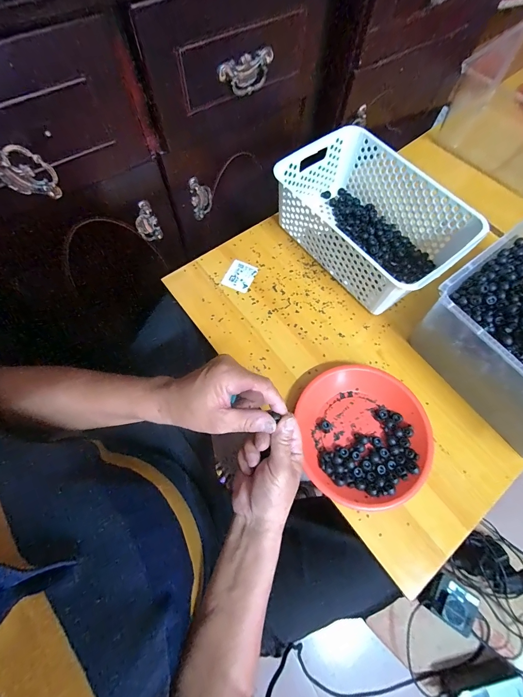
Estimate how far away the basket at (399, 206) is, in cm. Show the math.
Opposite edges: (305, 146), (441, 276)
True size ≈ 33.4 cm
Apparent size = √((441 − 305)² + (276 − 146)²) = 188 px
Focal length ≈ 300 px
Depth = focal length × true size / apparent size = 300 × 33.4 / 188 = 53.3 cm
